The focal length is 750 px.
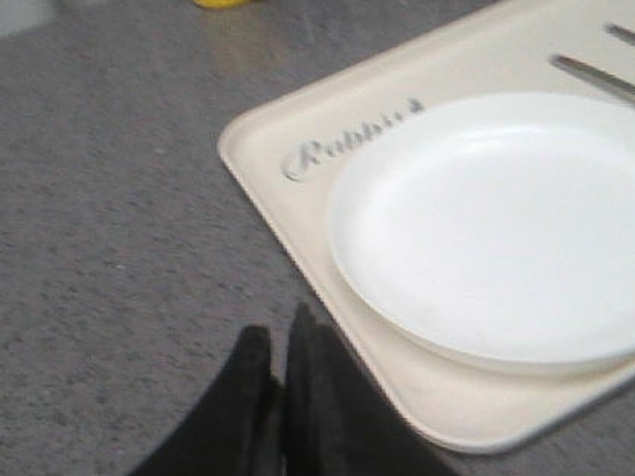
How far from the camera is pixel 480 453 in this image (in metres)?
0.292

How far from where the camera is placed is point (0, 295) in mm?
409

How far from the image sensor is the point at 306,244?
1.282 feet

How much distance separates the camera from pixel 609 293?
0.333m

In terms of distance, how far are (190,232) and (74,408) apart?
0.389 feet

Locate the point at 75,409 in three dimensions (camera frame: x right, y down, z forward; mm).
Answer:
(-110, 78, 341)

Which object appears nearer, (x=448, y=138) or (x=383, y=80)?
(x=448, y=138)

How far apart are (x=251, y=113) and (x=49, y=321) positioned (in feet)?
0.580

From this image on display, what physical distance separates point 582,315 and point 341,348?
0.797ft

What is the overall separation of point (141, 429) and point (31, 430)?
0.053 meters

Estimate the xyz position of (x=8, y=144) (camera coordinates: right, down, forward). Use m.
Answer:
(-0.221, -0.067, 0.528)

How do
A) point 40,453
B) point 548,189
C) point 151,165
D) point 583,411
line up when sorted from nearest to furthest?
point 583,411, point 40,453, point 548,189, point 151,165

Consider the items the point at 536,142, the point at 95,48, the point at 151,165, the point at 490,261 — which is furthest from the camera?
the point at 95,48

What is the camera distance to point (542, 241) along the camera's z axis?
0.362 m

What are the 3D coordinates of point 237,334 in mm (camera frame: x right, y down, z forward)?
(-38, 45, 351)

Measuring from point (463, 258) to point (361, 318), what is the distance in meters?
0.059

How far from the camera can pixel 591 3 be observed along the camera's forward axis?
51.5 cm

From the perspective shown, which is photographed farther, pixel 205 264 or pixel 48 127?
pixel 48 127

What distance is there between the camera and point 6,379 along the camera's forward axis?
363 millimetres

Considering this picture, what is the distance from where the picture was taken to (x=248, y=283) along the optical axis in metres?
0.381

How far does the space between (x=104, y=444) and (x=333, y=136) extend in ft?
0.741

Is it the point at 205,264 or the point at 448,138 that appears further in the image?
the point at 448,138

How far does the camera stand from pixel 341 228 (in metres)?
0.379
